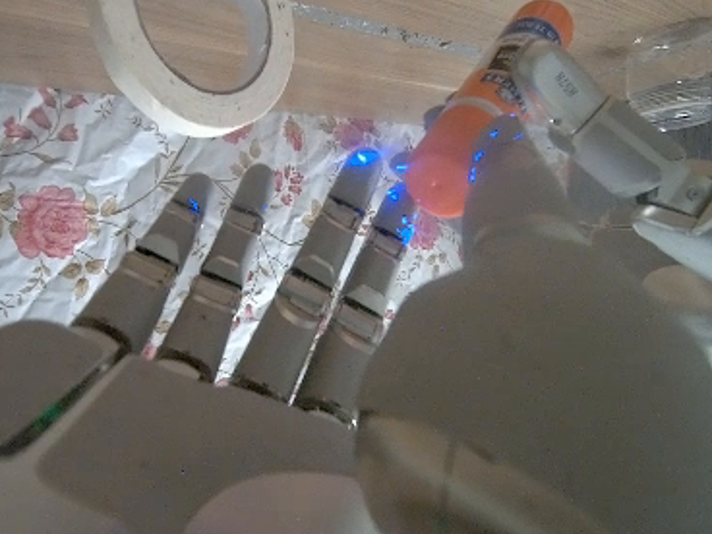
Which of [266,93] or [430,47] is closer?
[266,93]

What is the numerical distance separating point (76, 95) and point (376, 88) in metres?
0.366

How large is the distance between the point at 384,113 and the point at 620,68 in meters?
0.302

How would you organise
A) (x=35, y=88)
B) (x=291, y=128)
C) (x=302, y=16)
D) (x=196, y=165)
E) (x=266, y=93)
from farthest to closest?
(x=291, y=128)
(x=196, y=165)
(x=35, y=88)
(x=302, y=16)
(x=266, y=93)

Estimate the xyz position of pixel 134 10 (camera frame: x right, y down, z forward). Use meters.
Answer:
(-0.106, -0.113, 0.196)

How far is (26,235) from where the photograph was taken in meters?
0.433

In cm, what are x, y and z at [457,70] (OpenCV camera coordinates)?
(11.5, -21.5, 55.2)

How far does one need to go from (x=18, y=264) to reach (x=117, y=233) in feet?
0.366

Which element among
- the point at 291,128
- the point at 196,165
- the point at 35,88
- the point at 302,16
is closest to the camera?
the point at 302,16

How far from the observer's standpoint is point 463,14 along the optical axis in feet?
1.340

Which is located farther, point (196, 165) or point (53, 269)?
point (196, 165)

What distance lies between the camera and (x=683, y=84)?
1.632ft

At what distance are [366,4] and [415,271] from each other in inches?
18.39

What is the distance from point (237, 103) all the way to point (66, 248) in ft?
1.175

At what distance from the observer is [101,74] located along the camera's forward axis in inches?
16.67

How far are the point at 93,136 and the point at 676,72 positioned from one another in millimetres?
626

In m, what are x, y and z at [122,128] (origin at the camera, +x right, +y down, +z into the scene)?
(-0.286, -0.157, 0.495)

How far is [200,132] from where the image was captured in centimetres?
23.1

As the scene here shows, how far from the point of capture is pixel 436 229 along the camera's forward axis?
809 mm

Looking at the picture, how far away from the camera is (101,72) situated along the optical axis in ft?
1.375

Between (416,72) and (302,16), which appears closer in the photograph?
(302,16)

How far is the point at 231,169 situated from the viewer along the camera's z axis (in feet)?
1.920

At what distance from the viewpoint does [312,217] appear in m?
0.659
